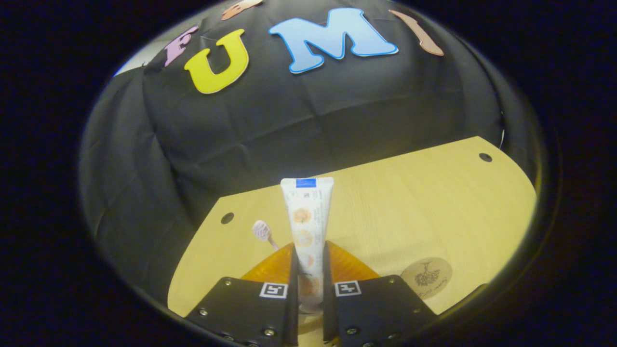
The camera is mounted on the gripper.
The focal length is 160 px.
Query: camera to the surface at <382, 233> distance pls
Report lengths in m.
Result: 0.214
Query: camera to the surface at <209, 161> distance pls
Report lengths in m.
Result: 0.599
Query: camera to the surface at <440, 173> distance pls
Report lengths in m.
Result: 0.262
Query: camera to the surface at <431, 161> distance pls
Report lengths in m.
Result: 0.309
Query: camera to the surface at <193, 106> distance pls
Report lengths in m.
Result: 0.440
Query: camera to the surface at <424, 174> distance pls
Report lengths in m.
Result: 0.287
